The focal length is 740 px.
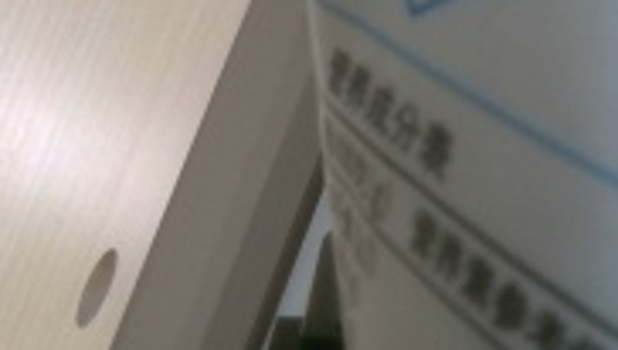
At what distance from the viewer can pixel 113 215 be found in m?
0.408

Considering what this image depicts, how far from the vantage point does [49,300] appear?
0.359 m

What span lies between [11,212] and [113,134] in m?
0.083

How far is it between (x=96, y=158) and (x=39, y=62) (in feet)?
0.293

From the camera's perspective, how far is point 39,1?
26.2 cm

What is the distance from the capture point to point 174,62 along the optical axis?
1.389 feet

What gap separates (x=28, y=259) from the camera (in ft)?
1.053

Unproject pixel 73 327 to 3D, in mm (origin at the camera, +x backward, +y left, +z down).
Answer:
(-406, 125, 82)

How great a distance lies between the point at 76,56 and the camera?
11.95 inches

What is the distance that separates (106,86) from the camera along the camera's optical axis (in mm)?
343

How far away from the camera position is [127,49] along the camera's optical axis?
35.3cm

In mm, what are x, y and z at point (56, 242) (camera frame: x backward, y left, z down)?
(-345, 113, 31)

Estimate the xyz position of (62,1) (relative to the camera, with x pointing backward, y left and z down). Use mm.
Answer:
(-278, 86, -61)

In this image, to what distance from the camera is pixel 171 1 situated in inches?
15.23
